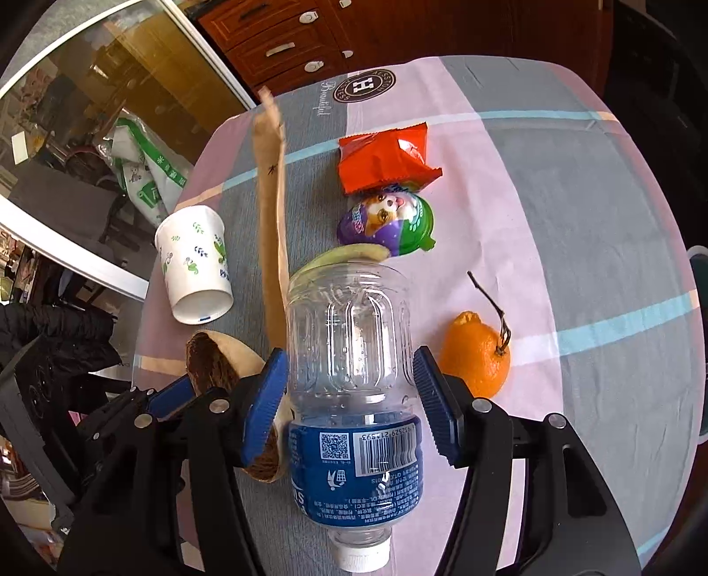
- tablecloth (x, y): (553, 186)
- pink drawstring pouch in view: NO.
